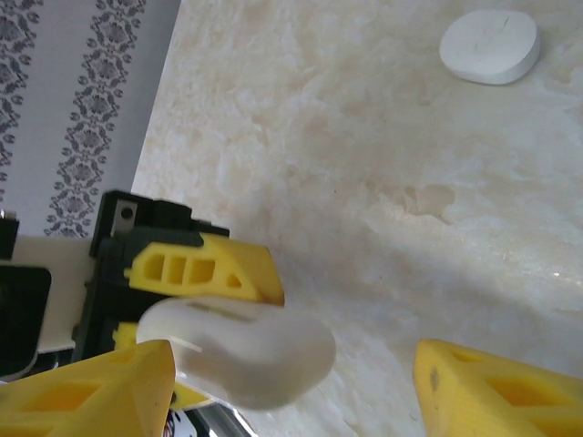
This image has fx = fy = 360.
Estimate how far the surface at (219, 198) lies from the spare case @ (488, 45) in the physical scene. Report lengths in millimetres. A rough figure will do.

322

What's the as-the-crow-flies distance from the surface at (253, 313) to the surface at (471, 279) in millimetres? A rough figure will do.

189

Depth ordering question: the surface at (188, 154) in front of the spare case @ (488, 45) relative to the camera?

No.

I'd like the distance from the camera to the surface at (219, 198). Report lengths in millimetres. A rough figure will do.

449

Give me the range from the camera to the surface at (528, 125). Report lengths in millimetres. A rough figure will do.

229

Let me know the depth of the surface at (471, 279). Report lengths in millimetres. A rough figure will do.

243

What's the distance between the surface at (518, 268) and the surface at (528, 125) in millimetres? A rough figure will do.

92

